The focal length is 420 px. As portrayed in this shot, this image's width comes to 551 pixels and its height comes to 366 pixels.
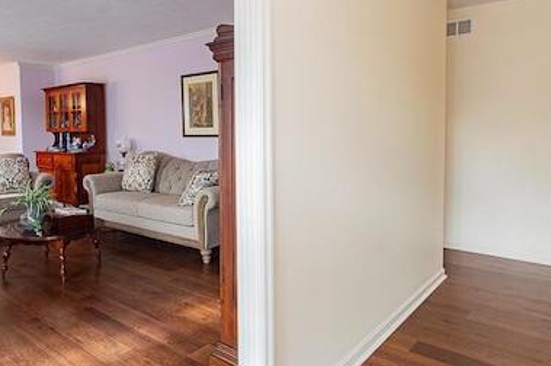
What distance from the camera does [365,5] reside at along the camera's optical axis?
7.40 ft

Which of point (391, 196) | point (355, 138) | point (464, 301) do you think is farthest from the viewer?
point (464, 301)

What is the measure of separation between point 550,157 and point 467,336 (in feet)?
7.14

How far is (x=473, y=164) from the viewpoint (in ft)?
14.7

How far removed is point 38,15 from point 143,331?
3346mm

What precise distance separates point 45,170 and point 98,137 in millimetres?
1174

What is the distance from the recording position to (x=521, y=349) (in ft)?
8.95

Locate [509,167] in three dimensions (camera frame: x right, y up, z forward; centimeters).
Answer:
(223, 17, 431)

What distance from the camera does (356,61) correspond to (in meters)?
2.22

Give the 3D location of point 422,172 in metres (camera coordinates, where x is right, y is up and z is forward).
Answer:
(1.07, 0.10, 3.26)

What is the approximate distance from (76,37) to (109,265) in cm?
303

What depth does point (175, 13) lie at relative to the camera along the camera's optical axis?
13.9 ft

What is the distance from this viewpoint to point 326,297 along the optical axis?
84.1 inches

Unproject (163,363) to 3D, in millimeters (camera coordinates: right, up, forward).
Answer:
(-627, -986, 2385)

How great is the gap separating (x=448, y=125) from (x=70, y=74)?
6147 mm

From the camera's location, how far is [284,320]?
1838mm

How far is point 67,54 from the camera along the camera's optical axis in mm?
6242

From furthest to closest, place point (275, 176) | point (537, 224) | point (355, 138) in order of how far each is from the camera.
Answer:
1. point (537, 224)
2. point (355, 138)
3. point (275, 176)

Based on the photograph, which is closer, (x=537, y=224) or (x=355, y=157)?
(x=355, y=157)

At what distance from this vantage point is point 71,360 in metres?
2.37

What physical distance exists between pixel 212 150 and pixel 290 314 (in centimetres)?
373

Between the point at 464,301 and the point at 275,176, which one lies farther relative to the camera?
the point at 464,301

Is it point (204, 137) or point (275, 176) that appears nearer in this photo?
point (275, 176)
